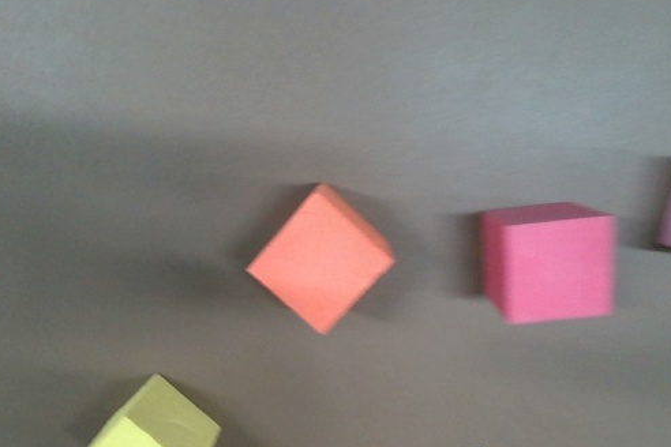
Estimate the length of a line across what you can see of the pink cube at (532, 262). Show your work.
Real span ≈ 7.6 cm
Endpoints: (484, 264), (613, 261)
Span in pixels = √((613 - 484)² + (264 - 261)²) = 129 px
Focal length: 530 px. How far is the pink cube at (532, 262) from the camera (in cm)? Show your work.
Depth = focal length · real span / span in pixels = 530 · 7.6 / 129 = 31.2 cm
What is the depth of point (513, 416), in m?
0.383
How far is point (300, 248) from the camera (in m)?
0.296
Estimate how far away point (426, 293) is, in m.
0.363
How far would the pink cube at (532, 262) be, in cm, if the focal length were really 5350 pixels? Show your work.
Depth = focal length · real span / span in pixels = 5350 · 7.6 / 129 = 315.2 cm
